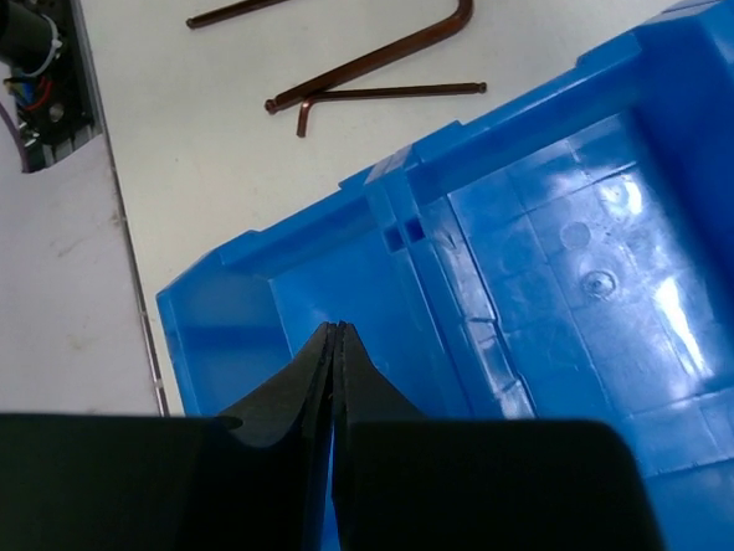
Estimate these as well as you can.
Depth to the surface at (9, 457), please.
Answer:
Estimated at 3.1 cm.
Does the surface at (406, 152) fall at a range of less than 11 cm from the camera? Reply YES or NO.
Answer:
NO.
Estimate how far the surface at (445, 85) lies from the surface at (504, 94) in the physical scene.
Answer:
I'd say 4.2 cm.
